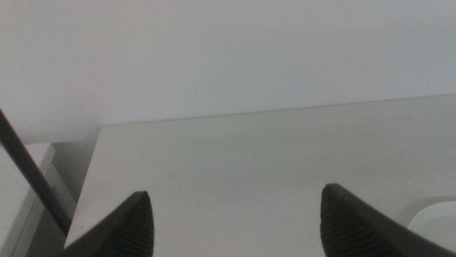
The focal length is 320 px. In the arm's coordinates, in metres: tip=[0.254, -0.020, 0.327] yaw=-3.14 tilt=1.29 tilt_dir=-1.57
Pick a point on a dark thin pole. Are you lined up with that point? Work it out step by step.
Dark thin pole: at (11, 143)
Spot straight below the gripper: below the picture
Error right in the picture ≈ -0.242 m
Error up in the picture ≈ 0.199 m
Picture right, in the arm's axes = (cos(yaw), sin(yaw)) = (cos(-3.14), sin(-3.14)) = (-1.000, -0.002)
Picture up, in the arm's axes = (-sin(yaw), cos(yaw)) = (0.002, -1.000)
Move = error right · picture right + error up · picture up = -0.242 · (-1.000, -0.002) + 0.199 · (0.002, -1.000) = (0.242, -0.199) m
Goal = tip + move = (0.254, -0.020) + (0.242, -0.199) = (0.496, -0.219) m
Distance to move = √(0.242² + (-0.199)²) = 0.313 m
Lined up (within 0.02 m)? 0.313 ≥ 0.02, so no
